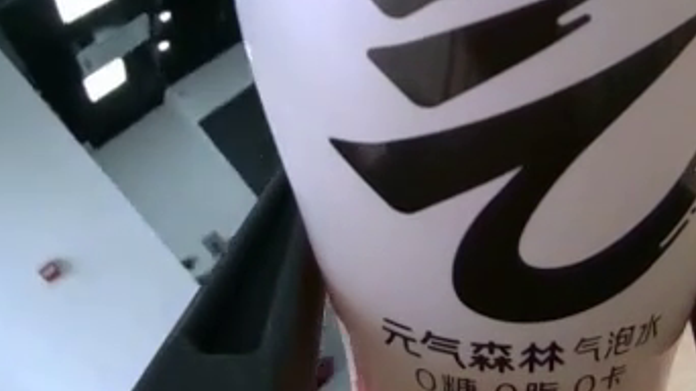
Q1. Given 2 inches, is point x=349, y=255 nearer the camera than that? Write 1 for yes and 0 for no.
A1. 0

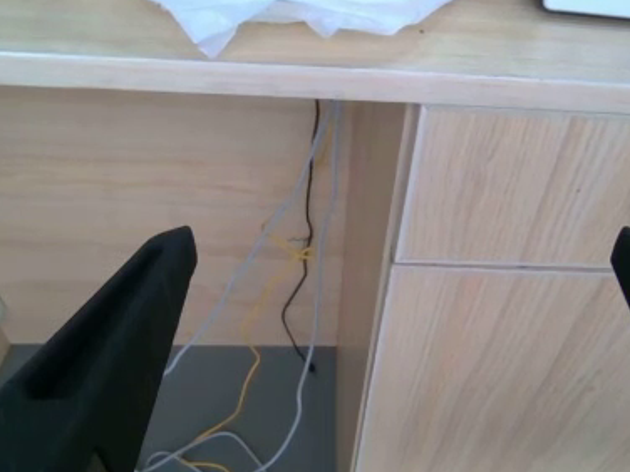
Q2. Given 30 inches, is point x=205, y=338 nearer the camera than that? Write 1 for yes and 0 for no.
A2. 0

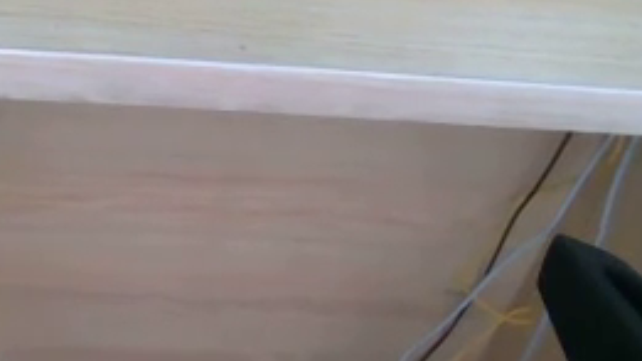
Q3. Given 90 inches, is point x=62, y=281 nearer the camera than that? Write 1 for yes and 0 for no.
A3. 1

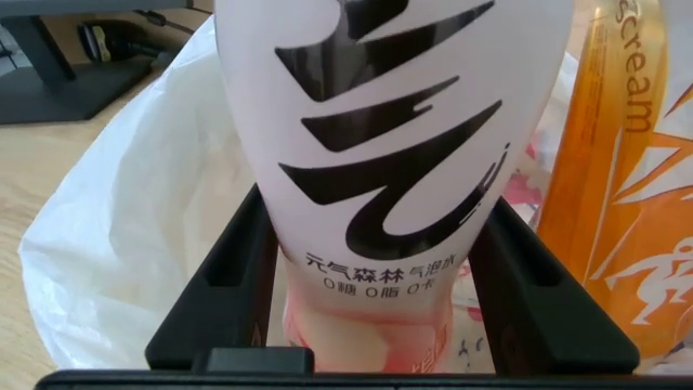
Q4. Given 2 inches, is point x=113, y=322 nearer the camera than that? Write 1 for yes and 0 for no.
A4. 0

